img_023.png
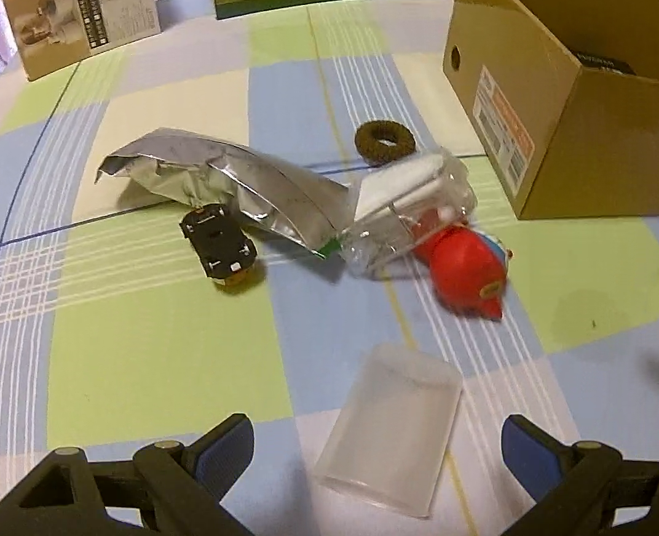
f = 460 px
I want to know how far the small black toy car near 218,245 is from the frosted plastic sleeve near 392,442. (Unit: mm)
Approximately 150 mm

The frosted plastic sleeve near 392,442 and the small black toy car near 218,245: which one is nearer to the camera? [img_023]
The frosted plastic sleeve

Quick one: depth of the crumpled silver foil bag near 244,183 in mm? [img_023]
Approximately 257 mm

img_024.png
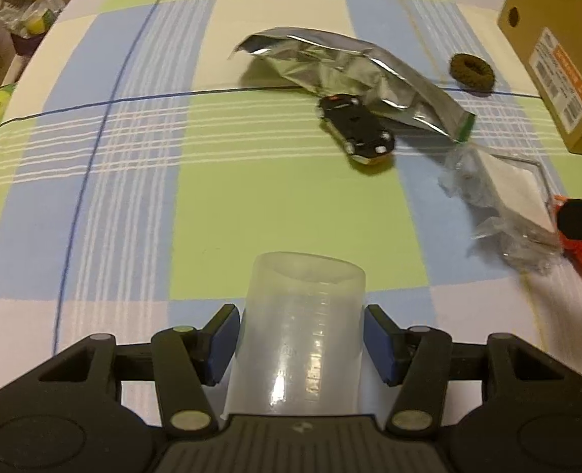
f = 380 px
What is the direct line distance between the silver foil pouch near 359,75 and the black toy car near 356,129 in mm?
Approximately 39 mm

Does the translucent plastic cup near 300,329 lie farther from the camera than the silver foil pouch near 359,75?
No

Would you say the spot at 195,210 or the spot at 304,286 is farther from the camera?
The spot at 195,210

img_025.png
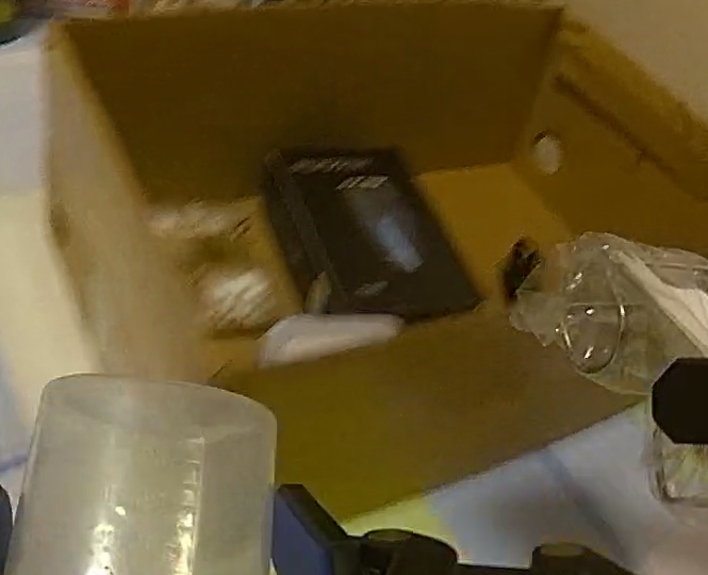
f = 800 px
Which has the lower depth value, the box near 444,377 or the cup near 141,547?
The cup

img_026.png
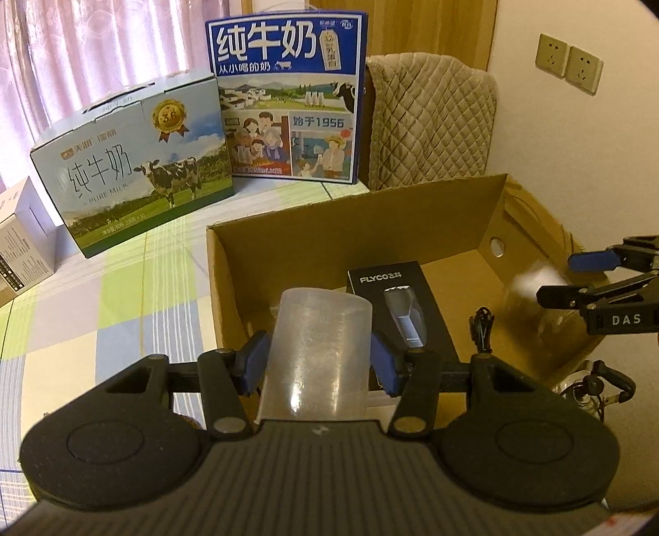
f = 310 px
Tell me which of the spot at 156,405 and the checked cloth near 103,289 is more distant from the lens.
The checked cloth near 103,289

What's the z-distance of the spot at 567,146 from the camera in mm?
Approximately 498 mm

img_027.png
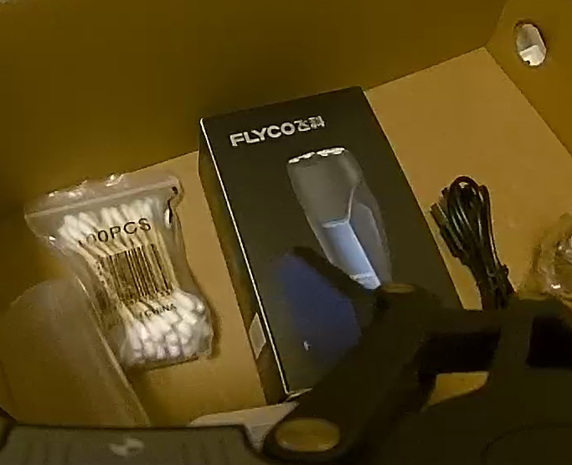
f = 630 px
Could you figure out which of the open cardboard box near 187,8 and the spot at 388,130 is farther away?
The spot at 388,130

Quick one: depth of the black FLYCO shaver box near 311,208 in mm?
Approximately 257 mm

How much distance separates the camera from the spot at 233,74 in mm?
Approximately 273 mm

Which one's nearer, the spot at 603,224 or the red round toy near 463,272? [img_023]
The red round toy near 463,272

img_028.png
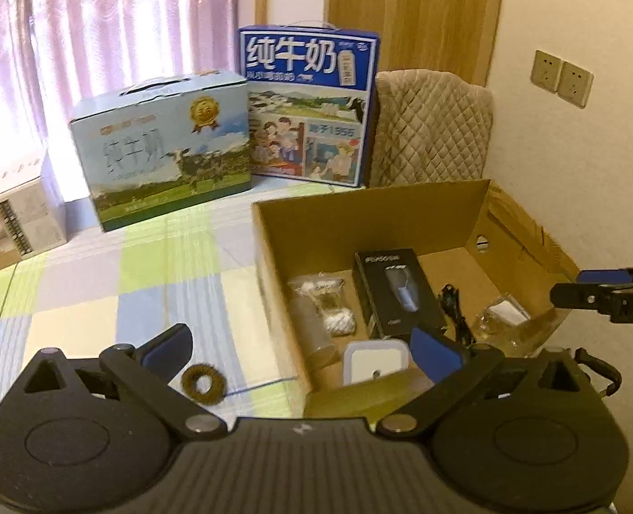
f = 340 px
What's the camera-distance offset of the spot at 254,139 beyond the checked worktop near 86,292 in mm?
Approximately 187 mm

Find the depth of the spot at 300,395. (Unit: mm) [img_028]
Approximately 219 mm

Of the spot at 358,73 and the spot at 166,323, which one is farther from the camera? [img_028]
The spot at 358,73

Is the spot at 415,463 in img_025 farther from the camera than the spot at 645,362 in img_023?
Yes

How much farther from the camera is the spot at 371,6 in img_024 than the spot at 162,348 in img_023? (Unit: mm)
105 mm

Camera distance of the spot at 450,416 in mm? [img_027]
Approximately 71 mm

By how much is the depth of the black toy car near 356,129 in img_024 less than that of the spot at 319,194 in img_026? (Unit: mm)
241 mm

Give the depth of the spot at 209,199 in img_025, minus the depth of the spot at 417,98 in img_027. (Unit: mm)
98 mm

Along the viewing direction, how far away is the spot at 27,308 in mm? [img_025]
Approximately 372 mm

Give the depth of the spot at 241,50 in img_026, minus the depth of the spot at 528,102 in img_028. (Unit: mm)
-317 mm

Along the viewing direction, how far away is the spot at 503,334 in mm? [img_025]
Approximately 274 mm

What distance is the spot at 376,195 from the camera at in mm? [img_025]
Approximately 429 mm

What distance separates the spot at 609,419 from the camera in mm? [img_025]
Approximately 421 mm

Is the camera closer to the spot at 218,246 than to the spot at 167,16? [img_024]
Yes

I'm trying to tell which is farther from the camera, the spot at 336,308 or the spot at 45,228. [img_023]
The spot at 45,228

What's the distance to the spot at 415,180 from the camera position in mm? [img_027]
Approximately 328 mm

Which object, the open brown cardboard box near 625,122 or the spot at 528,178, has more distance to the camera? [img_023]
The spot at 528,178

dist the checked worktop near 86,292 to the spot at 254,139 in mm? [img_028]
Approximately 383 mm

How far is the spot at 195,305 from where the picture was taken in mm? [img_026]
Approximately 340 mm

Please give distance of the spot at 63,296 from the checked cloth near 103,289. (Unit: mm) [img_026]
Approximately 82 mm

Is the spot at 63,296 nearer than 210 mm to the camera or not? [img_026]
No

